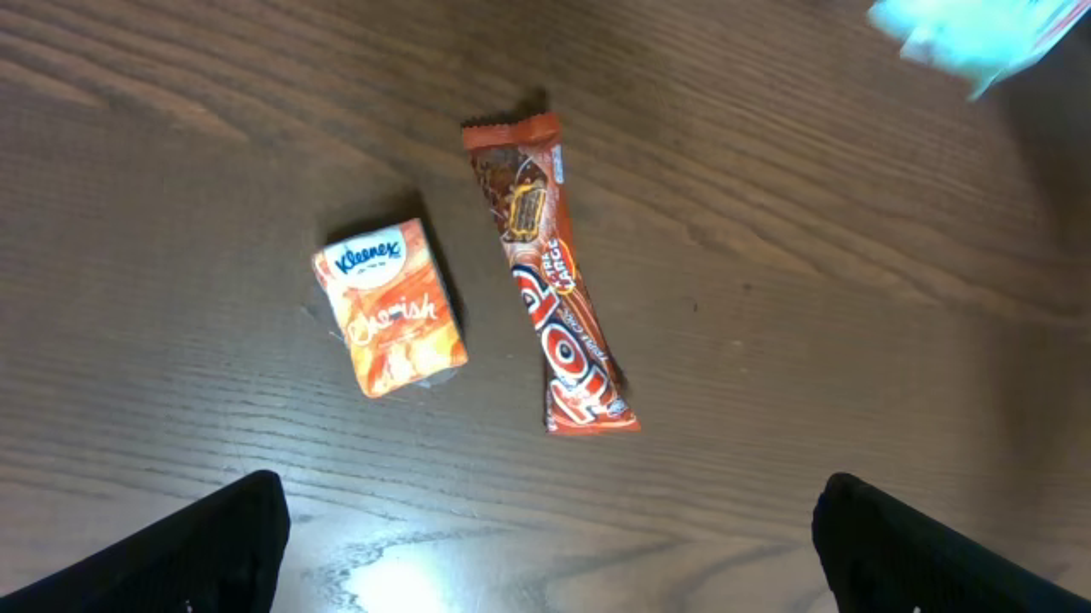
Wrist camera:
Operator: how wide would u say the small orange tissue pack at pixel (377, 271) is
Tell me briefly.
Robot: About 2.0 inches.
Operator: Give the 3D distance separating the small orange tissue pack at pixel (377, 271) and the long orange-brown snack bar at pixel (513, 150). Tell me briefly.
Robot: Close to 3.6 inches.
Operator: Measure longest side of the small orange tissue pack at pixel (377, 271). Tell me briefly.
Robot: About 2.8 inches, I think.
